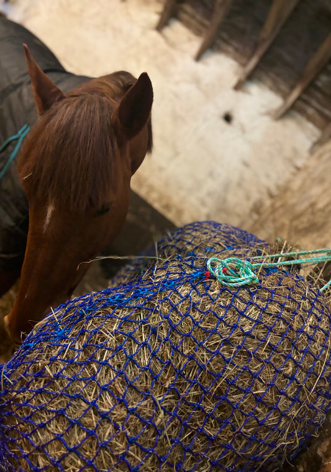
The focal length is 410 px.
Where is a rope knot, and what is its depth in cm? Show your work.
Location: (232, 271)
Edges: (207, 265), (258, 278)
Apparent span = √((258 − 207)² + (278 − 265)²) = 53 px
Real span ≈ 9.5 cm
Distance from the camera = focal length × real span ÷ apparent span = 410 × 9.5 ÷ 53 = 73.5 cm
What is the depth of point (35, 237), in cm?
76.8
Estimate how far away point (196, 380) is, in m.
0.638
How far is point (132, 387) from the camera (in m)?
0.622
